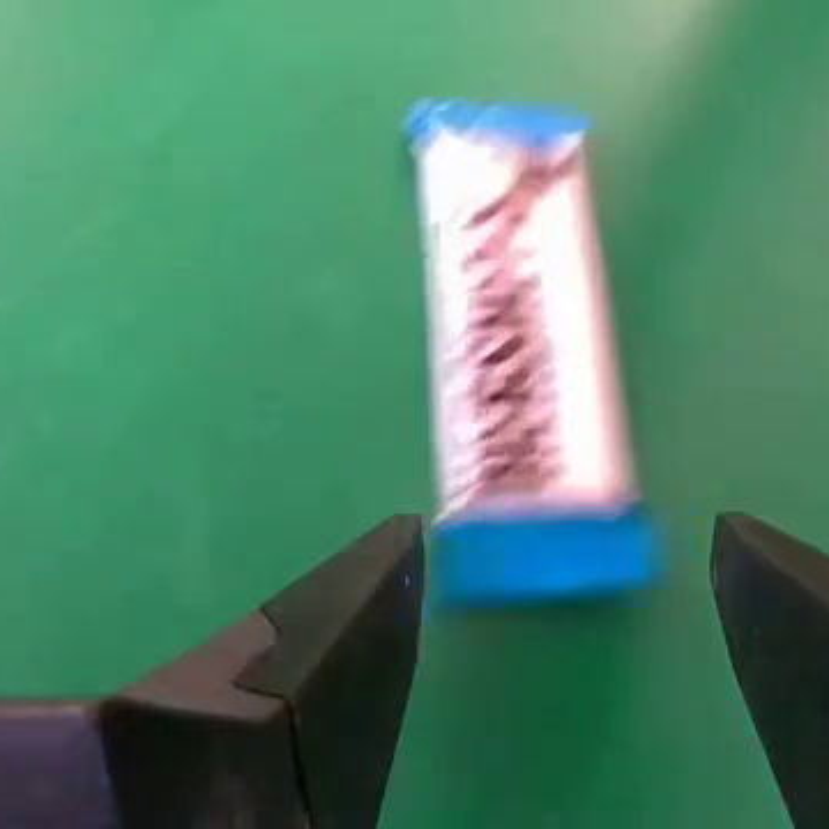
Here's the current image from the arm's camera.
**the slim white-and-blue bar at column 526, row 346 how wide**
3.5 centimeters

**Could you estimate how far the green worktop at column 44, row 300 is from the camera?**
12.1 centimeters

